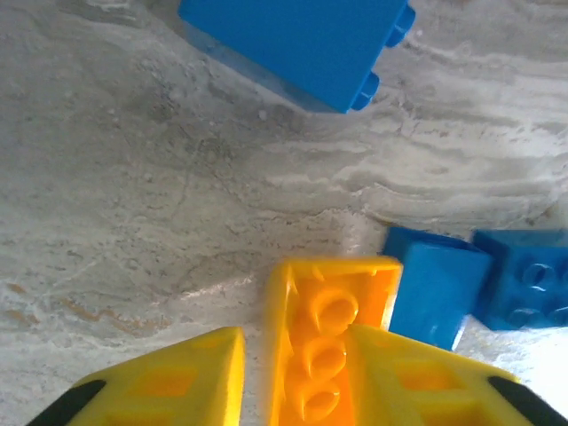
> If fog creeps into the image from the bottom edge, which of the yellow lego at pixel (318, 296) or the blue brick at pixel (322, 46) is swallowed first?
the yellow lego
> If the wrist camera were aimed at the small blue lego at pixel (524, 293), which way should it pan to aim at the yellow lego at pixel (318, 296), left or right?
left
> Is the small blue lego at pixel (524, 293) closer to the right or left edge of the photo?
right
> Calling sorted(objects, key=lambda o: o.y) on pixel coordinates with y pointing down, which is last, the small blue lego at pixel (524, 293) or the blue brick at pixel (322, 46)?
the small blue lego
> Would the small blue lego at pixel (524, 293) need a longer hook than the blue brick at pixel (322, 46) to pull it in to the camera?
yes
